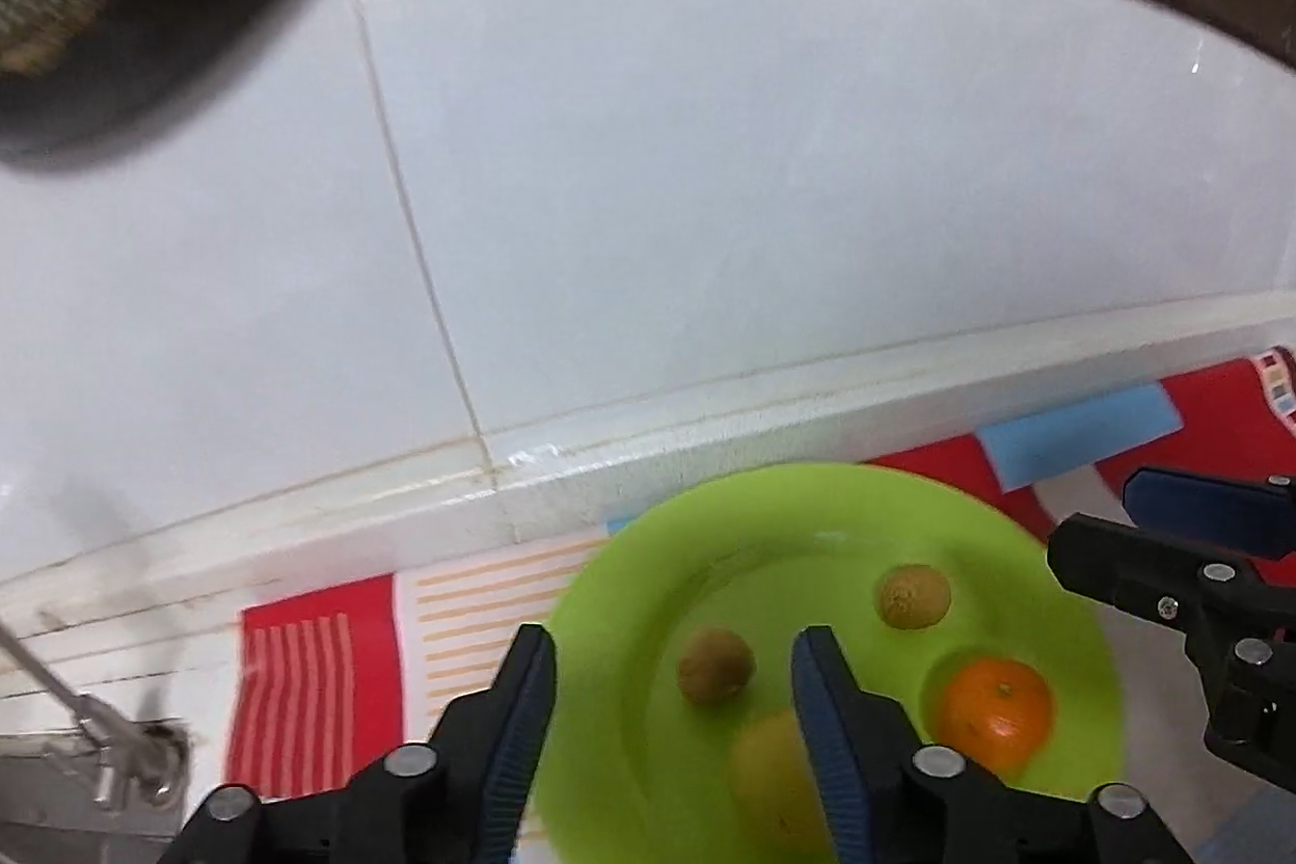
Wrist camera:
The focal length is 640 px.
If we keep only the pixel columns to the right of the brown fruit at column 712, row 671's center, is the yellow-brown round fruit at column 915, row 596's center kept?
Answer: yes
Measuring horizontal pixel position from the image's left edge, is the yellow-brown round fruit at column 915, row 596 farther from that edge than the brown fruit at column 712, row 671?
Answer: yes
